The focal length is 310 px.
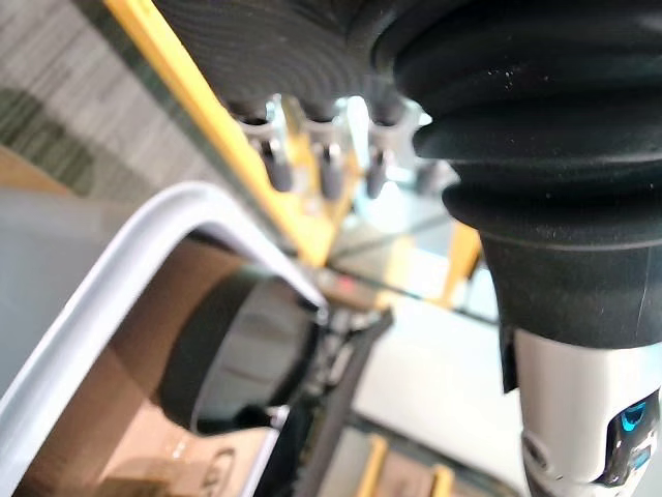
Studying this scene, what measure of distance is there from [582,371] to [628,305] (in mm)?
20

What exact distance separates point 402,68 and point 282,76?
0.036m

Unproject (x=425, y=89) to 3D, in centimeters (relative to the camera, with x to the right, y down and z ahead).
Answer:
(1.7, -3.4, 6.3)

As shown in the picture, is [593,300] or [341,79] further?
[341,79]

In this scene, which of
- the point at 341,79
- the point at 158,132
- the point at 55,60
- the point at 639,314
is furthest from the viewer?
the point at 158,132

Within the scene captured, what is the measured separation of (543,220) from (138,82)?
0.786 meters

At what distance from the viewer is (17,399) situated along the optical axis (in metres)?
0.175

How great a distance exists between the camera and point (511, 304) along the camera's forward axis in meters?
0.076

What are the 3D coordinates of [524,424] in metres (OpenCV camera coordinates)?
(0.059, 0.053, 0.101)

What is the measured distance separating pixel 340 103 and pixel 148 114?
2.403ft

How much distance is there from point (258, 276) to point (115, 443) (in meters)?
0.144

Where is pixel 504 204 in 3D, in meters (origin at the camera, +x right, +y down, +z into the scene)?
(0.033, -0.011, 0.063)

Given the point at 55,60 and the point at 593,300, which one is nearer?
the point at 593,300

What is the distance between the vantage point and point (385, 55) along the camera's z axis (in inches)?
2.62

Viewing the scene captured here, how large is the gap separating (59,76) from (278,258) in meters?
0.504

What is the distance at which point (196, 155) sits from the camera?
2.621ft

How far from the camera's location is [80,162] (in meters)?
0.570

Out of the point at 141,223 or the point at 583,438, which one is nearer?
the point at 583,438

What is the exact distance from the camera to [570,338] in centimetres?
7.0

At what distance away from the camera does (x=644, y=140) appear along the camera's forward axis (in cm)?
4.3

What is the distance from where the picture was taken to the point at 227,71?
0.273ft

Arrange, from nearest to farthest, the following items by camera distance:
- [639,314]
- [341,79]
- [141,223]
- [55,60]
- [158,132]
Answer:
1. [639,314]
2. [341,79]
3. [141,223]
4. [55,60]
5. [158,132]

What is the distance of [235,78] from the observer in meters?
0.085
